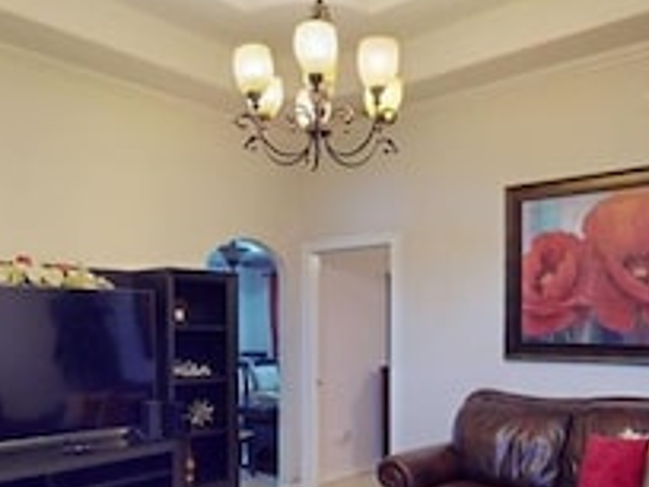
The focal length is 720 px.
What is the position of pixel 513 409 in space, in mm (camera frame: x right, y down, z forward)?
(1067, 973, 4092)

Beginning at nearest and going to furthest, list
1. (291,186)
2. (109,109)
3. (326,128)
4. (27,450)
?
(326,128) → (27,450) → (109,109) → (291,186)

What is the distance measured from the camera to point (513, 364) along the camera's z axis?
4.53 metres

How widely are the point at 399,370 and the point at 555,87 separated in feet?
6.81

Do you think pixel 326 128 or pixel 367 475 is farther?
pixel 367 475

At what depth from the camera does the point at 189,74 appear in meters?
4.58

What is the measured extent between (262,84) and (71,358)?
1.85 metres

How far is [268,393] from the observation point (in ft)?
20.8

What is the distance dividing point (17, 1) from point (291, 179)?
2.43 meters

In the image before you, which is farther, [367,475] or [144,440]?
[367,475]

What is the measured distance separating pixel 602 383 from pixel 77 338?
296cm

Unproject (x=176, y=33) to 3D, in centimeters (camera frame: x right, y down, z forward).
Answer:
(-91, -121, 451)

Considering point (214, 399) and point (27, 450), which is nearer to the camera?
point (27, 450)

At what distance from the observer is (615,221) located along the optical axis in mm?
4188

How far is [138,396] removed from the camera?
4.05 m

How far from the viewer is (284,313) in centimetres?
557

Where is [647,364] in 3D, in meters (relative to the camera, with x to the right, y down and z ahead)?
(1.76, 0.70, 4.01)

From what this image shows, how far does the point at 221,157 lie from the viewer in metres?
5.18

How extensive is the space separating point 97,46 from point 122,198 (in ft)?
2.98

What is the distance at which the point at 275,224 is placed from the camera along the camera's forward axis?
18.1 feet

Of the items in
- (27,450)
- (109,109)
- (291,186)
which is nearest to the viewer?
(27,450)

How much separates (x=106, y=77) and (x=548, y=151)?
2712 millimetres

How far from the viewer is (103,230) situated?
4.40 m
